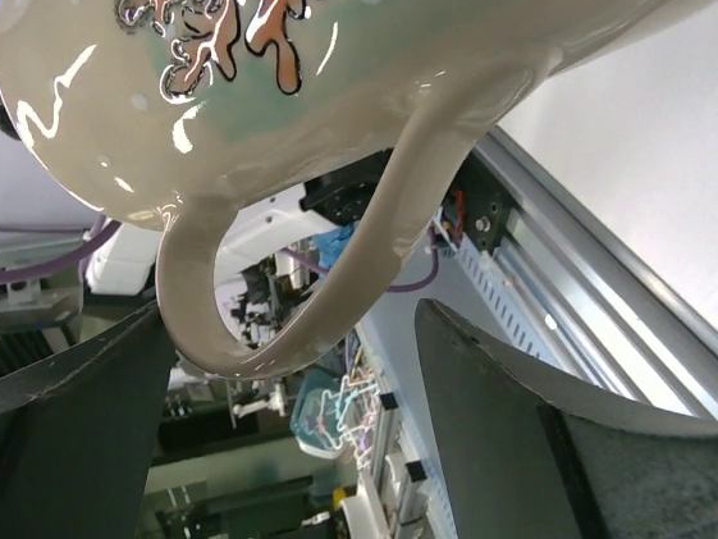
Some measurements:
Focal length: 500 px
| the cream mug seen at (190, 71) offset from the jaw tips along pointing direction | 0.009 metres |
| fingertip-to-cream mug seen at (190, 71) lateral offset | 0.020 metres left |
